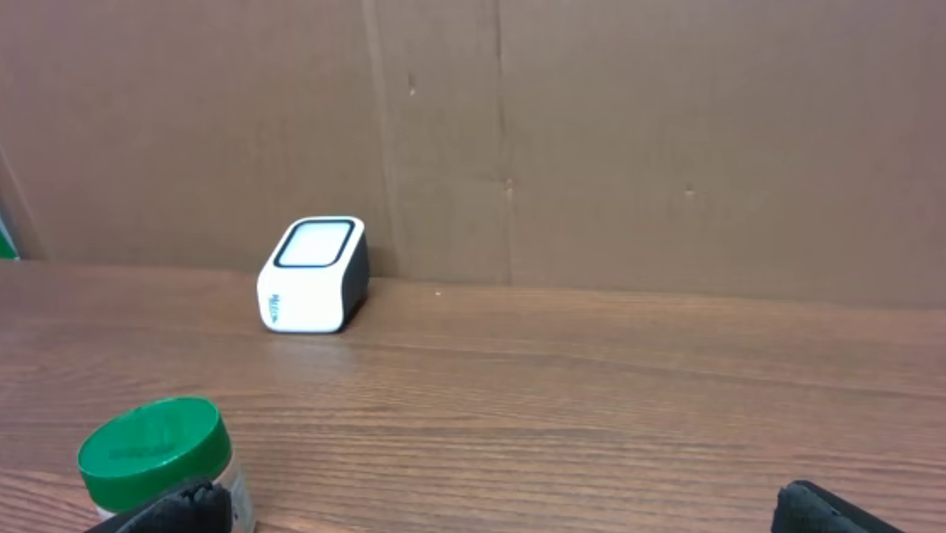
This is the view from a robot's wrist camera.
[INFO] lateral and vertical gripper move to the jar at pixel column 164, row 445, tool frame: 7.0 inches left / 4.3 inches down
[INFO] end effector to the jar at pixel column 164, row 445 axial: 5.9 inches
